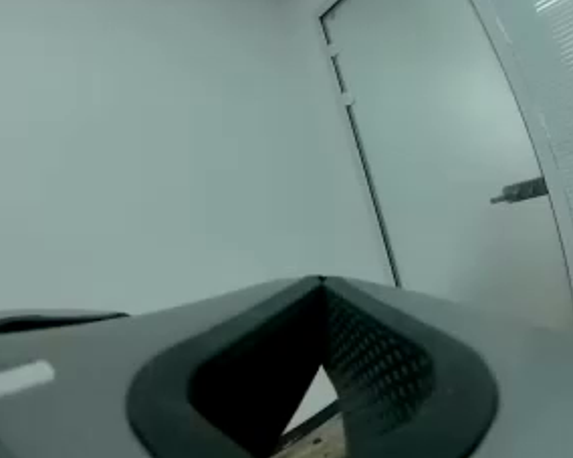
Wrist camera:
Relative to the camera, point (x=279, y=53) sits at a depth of 1.72 metres.
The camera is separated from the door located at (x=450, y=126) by 1.12 metres.
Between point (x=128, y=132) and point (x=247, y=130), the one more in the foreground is point (x=128, y=132).
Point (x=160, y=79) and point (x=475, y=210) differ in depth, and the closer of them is point (x=475, y=210).
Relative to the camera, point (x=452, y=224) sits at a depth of 1.25 metres.
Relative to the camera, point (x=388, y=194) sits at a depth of 1.51 metres.
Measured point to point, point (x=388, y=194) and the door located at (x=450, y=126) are 0.49 metres apart.
